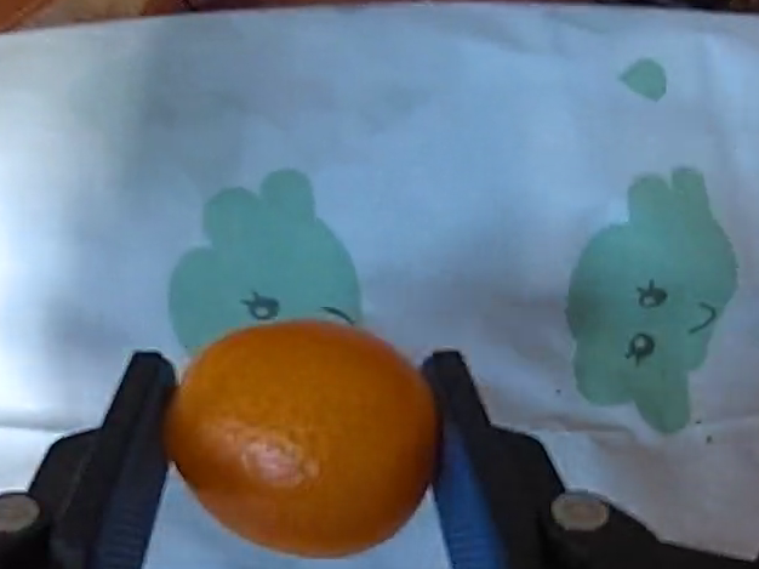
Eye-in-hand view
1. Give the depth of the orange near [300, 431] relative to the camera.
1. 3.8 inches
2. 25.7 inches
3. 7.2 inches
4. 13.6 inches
1
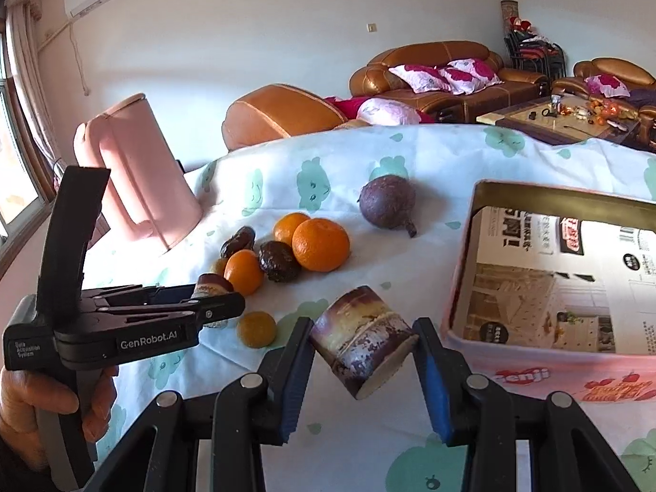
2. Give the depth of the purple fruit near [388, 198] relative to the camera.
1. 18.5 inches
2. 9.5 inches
2
